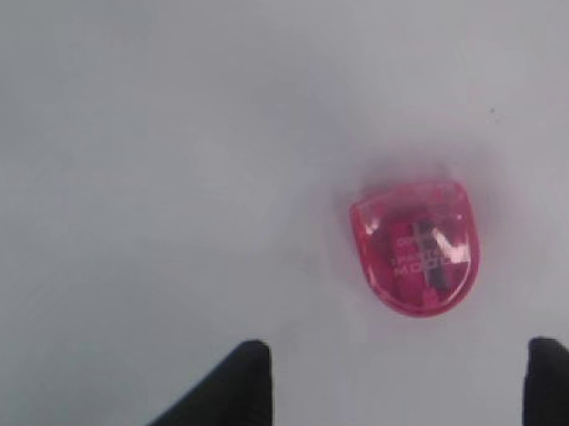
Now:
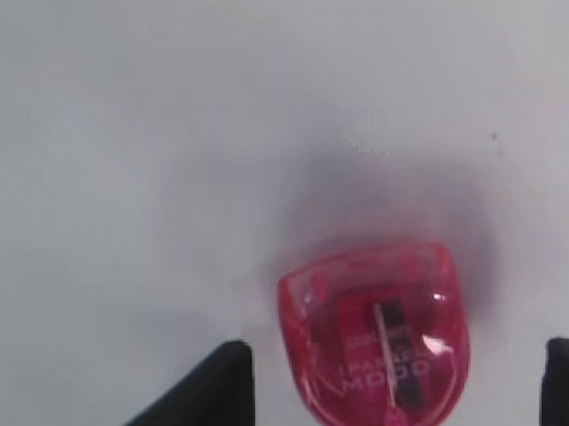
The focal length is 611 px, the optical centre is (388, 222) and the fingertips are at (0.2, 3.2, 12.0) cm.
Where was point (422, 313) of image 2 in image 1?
[446, 225]
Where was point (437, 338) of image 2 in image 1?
[457, 242]
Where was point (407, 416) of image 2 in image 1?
[437, 294]
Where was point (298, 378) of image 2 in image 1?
[365, 269]
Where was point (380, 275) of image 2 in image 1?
[417, 201]
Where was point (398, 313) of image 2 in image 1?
[429, 223]
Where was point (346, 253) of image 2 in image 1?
[394, 187]
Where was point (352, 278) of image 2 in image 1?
[399, 203]
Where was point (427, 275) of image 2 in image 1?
[448, 201]
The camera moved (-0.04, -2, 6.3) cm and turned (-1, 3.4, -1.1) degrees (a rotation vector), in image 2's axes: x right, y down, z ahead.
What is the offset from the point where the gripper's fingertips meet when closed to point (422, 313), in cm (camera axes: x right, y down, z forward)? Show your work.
Same point in image 1: (446, 225)
Lens distortion: small
Without the rotation = (446, 225) rotated by (1, -3.4, 1.1) degrees = (410, 215)
Disparity in y = 215 − 313 = -98 px
Pixels from centre = 215 − 222 = -7 px
Depth = (focal length × move down − pixels from centre × move ahead) / disparity = (611 × (-2) − (-7) × 6.3) / (-98) = (-1222 − (-44.1)) / (-98) = -1177.9 / (-98) = 12.0 cm
Right of the camera = (x − centre x) × depth / focal length = (422 − 388) × 12.0 / 611 = 0.7 cm
Down from the camera = (y − centre y) × depth / focal length = (313 − 222) × 12.0 / 611 = 1.8 cm
Offset = (right, down, depth) − fingertips = (0.7, 1.8, 12.0) − (0.2, 3.2, 12.0) = (0.5, -1.4, 0.0) cm
If I closed now, would that point be between the fingertips? maybe
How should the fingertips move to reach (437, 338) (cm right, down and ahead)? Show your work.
Same point in image 1: (457, 242)
Lens distortion: small
Without the rotation = (457, 242) rotated by (1, -3.4, 1.1) degrees = (420, 232)
Disparity in y = 232 − 338 = -106 px
Pixels from centre = 232 − 222 = 10 px
Depth = (focal length × move down − pixels from centre × move ahead) / disparity = (611 × (-2) − 10 × 6.3) / (-106) = (-1222 − 63) / (-106) = -1285 / (-106) = 12.1 cm
Right of the camera = (x − centre x) × depth / focal length = (437 − 388) × 12.1 / 611 = 1.0 cm
Down from the camera = (y − centre y) × depth / focal length = (338 − 222) × 12.1 / 611 = 2.3 cm
Offset = (right, down, depth) − fingertips = (1.0, 2.3, 12.1) − (0.2, 3.2, 12.0) = (0.8, -0.9, 0.1) cm
If I closed now, would that point be between the fingertips? yes
